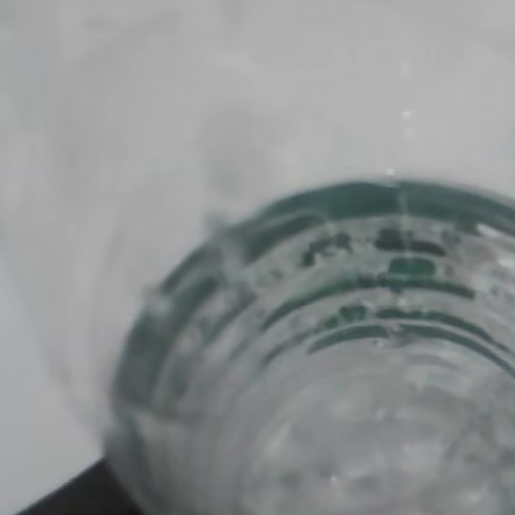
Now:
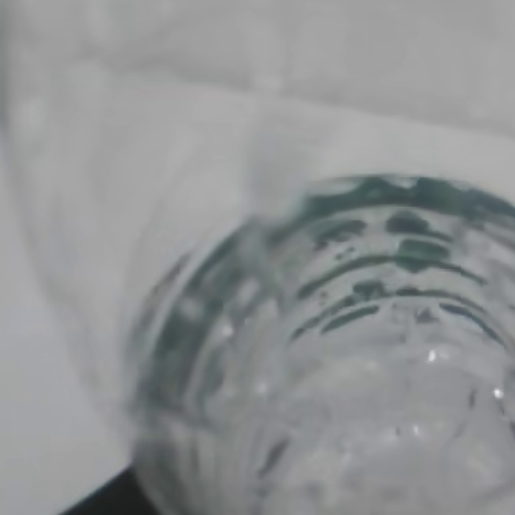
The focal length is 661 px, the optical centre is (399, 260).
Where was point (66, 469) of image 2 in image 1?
out of view
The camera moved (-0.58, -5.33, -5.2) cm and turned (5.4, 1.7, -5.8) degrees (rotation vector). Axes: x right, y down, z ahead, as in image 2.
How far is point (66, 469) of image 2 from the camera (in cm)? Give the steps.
Same point in image 1: out of view, so can't triangulate
Depth by eye: about 24.0 cm
